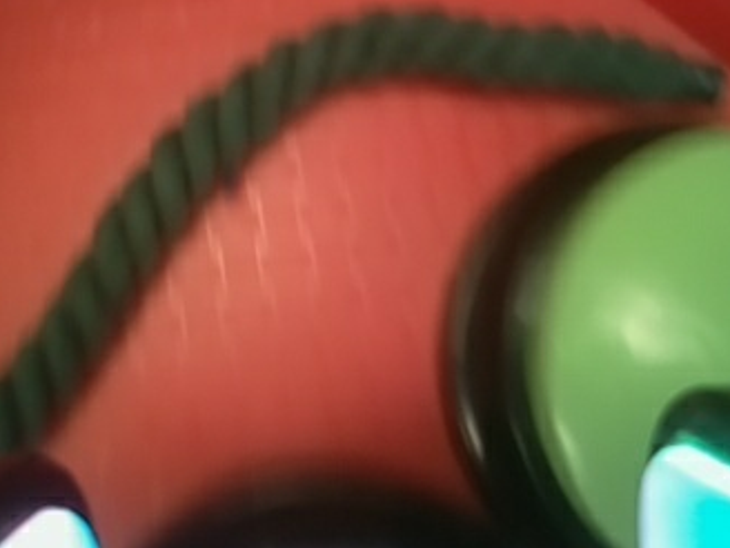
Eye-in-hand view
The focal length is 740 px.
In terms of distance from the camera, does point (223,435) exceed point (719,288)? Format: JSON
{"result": true}
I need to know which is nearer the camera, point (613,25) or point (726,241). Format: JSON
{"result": "point (726,241)"}
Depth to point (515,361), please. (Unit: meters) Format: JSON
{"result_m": 0.112}
